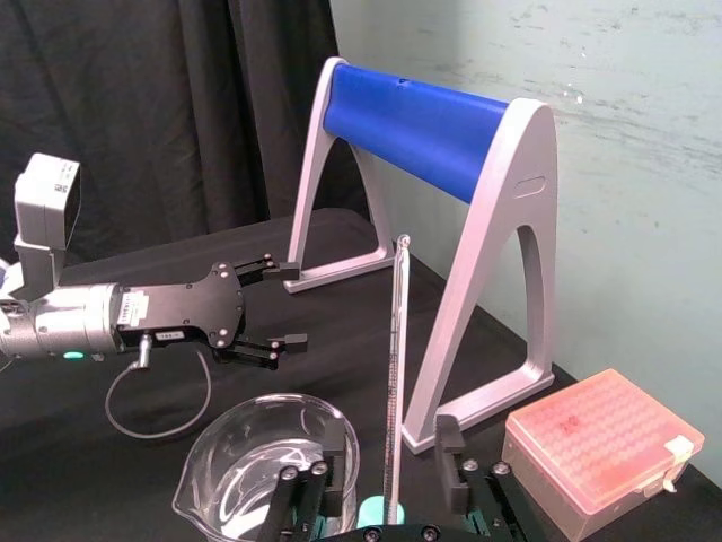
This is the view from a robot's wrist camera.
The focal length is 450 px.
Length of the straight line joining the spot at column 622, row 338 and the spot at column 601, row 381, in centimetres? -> About 37.6 cm.
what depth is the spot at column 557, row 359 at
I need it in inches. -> Somewhere near 32.7 in.
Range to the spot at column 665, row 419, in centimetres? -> About 33.4 cm from the camera.
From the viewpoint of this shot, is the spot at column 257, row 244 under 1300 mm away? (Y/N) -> Y
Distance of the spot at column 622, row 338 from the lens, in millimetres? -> It's about 687 mm away.
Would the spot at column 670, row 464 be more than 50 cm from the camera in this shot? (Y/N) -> N
